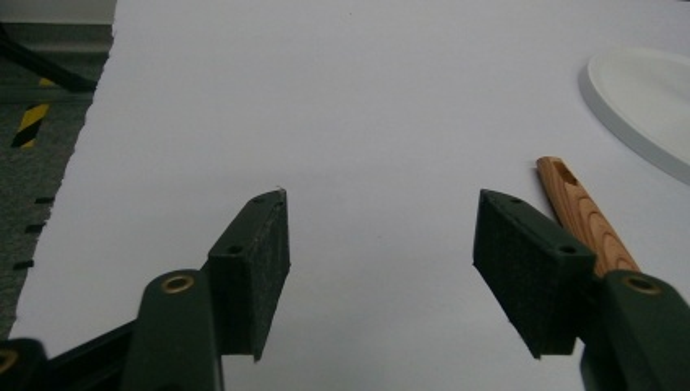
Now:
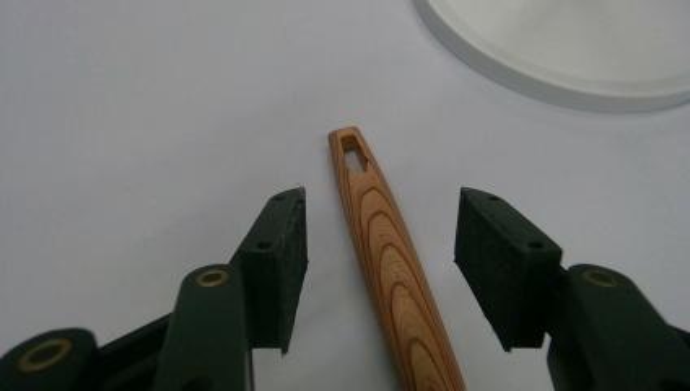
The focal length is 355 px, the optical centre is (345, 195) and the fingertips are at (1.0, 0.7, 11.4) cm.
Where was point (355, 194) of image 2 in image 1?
[573, 197]
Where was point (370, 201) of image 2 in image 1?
[585, 204]
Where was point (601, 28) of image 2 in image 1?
out of view
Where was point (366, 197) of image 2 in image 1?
[582, 201]
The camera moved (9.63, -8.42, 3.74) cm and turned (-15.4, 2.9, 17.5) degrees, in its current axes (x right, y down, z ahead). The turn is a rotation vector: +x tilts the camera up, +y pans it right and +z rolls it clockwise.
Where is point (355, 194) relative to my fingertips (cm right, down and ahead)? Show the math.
In image 1: (573, 197)
Lens distortion: small
Corrected for the turn = (573, 197) rotated by (15.4, -2.9, -17.5) degrees = (537, 33)
Shift in x = 537 − 355 = 182 px
Pixels from centre = 537 − 345 = 192 px
Depth = (focal length × move right − pixels from centre × move ahead) ÷ shift = (355 × 9.63 − 192 × 3.74) ÷ 182 = (3418.65 − 718.08) ÷ 182 = 2700.57 ÷ 182 = 14.8 cm
Right of the camera = (x − centre x) × depth ÷ focal length = (355 − 345) × 14.8 ÷ 355 = 0.4 cm
Down from the camera = (y − centre y) × depth ÷ focal length = (194 − 195) × 14.8 ÷ 355 = 0.0 cm
From the fingertips = (right, down, depth) − fingertips = (0.4, 0.0, 14.8) − (1.0, 0.7, 11.4) = (-0.6, -0.7, 3.4) cm
If I closed now, would that point be between the fingertips? no
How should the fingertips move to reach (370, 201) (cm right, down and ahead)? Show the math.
In image 1: (585, 204)
Lens distortion: small
Corrected for the turn = (585, 204) rotated by (15.4, -2.9, -17.5) degrees = (549, 36)
Shift in x = 549 − 370 = 179 px
Pixels from centre = 549 − 345 = 204 px
Depth = (focal length × move right − pixels from centre × move ahead) ÷ shift = (355 × 9.63 − 204 × 3.74) ÷ 179 = (3418.65 − 762.96) ÷ 179 = 2655.69 ÷ 179 = 14.8 cm
Right of the camera = (x − centre x) × depth ÷ focal length = (370 − 345) × 14.8 ÷ 355 = 1.0 cm
Down from the camera = (y − centre y) × depth ÷ focal length = (201 − 195) × 14.8 ÷ 355 = 0.3 cm
From the fingertips = (right, down, depth) − fingertips = (1.0, 0.3, 14.8) − (1.0, 0.7, 11.4) = (0.0, -0.4, 3.4) cm
If I closed now, would that point be between the fingertips? no
